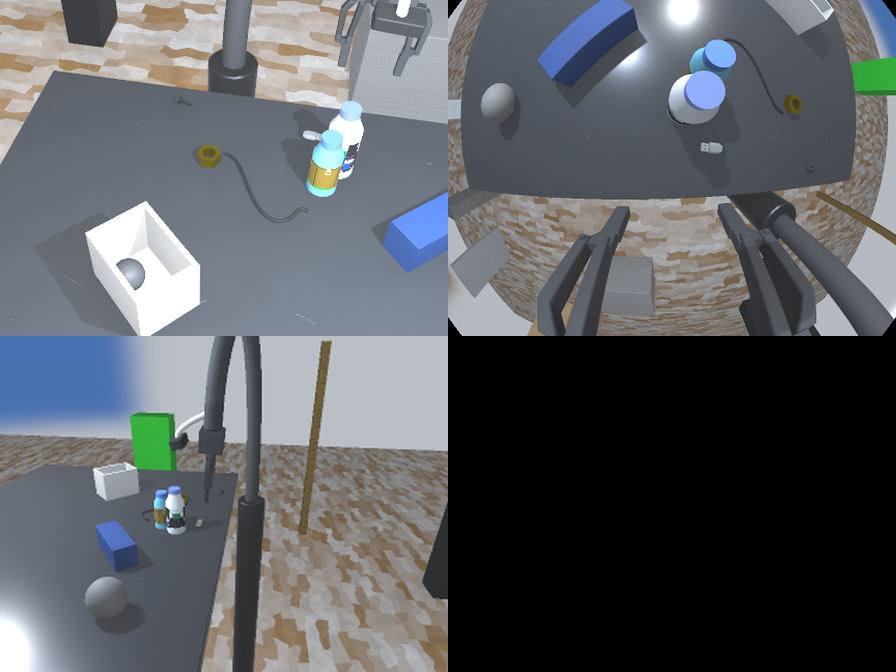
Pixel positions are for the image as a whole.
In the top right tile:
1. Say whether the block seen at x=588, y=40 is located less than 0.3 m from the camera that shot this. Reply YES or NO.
YES.
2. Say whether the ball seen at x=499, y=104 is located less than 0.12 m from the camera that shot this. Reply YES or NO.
NO.
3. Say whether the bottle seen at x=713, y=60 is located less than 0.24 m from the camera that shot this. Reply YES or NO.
YES.
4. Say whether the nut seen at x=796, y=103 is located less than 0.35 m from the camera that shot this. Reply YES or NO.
YES.
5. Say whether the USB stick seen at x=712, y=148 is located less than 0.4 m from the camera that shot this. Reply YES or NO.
YES.
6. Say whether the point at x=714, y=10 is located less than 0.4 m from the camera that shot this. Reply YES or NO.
YES.
